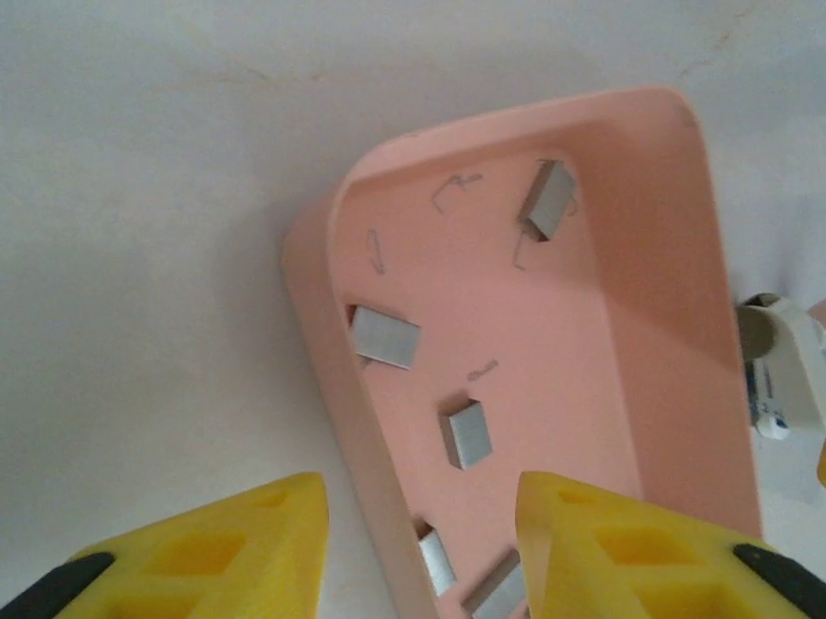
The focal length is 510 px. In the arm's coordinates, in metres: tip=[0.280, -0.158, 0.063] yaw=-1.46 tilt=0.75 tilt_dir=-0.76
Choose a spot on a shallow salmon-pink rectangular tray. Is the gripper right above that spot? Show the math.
Shallow salmon-pink rectangular tray: at (591, 335)
Going straight down, the gripper lands at: (370, 471)
Offset right in the image ≈ 0.109 m
Offset up in the image ≈ 0.025 m
Image right, in the arm's axes = (cos(yaw), sin(yaw)) = (cos(-1.46), sin(-1.46)) = (0.111, -0.994)
Image up, in the arm's axes = (-sin(yaw), cos(yaw)) = (0.994, 0.111)
Move = offset right * image right + offset up * image up = 0.109 * (0.111, -0.994) + 0.025 * (0.994, 0.111) = (0.037, -0.106) m
Target = tip + move = (0.280, -0.158) + (0.037, -0.106) = (0.317, -0.264) m
Length of the move = sqrt(0.037^2 + (-0.106)^2) = 0.112 m
Lined up (within 0.02 m)? 0.112 >= 0.02, so no
